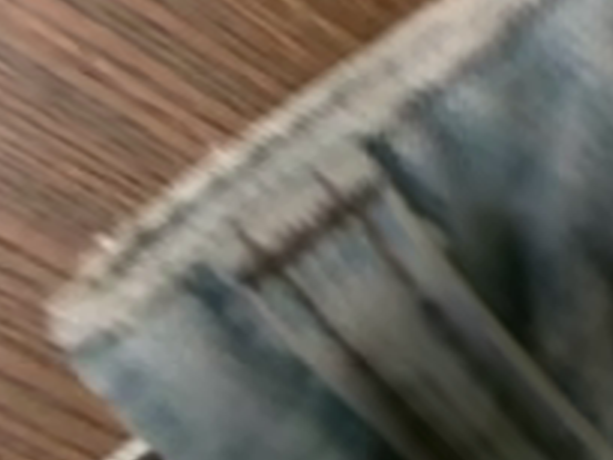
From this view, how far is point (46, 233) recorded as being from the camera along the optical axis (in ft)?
0.370

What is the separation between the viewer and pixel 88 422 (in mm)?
120

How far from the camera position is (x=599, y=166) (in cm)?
7.8

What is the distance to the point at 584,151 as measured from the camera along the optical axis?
0.078 metres

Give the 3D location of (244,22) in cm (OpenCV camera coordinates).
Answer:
(-0.6, -2.1, 10.3)

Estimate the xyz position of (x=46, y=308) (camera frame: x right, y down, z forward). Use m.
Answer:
(-0.026, 0.008, 0.115)

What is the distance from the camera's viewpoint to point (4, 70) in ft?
0.352

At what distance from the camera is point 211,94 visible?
0.348 feet

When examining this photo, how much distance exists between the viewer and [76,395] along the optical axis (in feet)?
0.390

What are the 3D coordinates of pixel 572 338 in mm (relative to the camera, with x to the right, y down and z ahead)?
(23, 10, 83)

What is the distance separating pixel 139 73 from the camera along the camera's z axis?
4.18 inches

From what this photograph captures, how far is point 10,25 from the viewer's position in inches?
4.16
